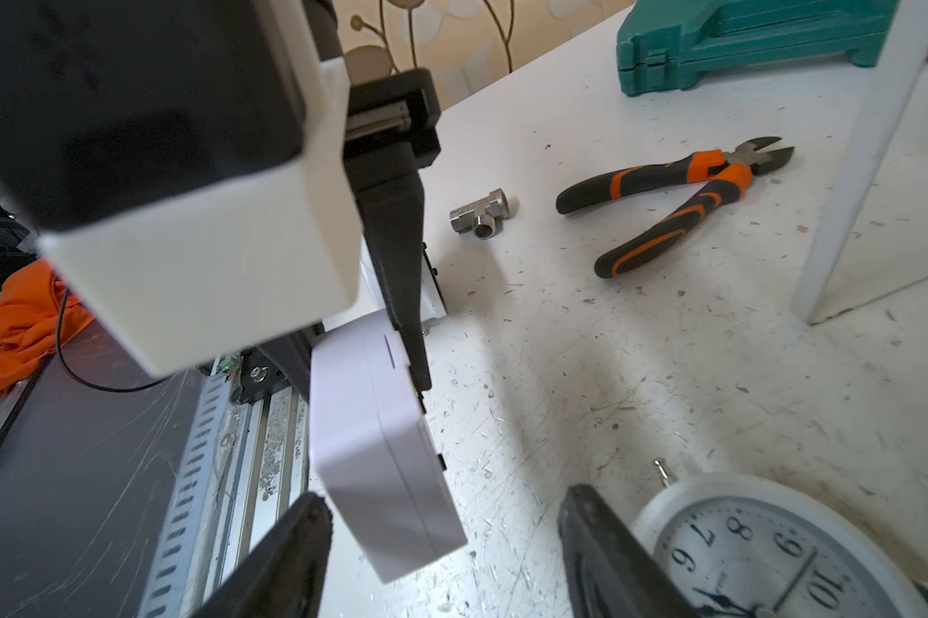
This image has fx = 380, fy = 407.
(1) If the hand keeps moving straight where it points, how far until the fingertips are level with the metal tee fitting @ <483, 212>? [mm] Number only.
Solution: 261
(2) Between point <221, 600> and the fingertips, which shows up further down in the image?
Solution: point <221, 600>
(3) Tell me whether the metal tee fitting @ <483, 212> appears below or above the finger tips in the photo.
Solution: above
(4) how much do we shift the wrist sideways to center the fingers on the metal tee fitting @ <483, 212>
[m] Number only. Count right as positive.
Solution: 0.036
